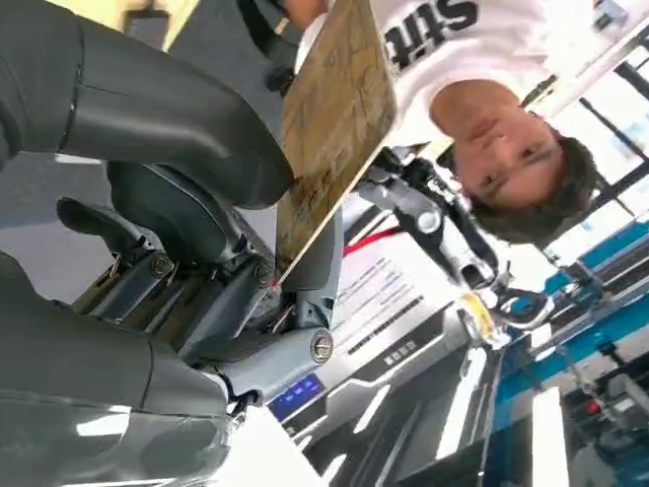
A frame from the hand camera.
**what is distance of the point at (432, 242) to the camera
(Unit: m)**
1.84

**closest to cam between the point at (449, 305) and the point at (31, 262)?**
point at (31, 262)

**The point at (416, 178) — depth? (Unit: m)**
2.02

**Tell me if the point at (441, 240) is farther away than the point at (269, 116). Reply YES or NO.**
NO

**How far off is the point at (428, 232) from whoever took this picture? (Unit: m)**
1.81

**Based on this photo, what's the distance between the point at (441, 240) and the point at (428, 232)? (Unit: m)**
0.06

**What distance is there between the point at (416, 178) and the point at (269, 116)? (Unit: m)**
1.01

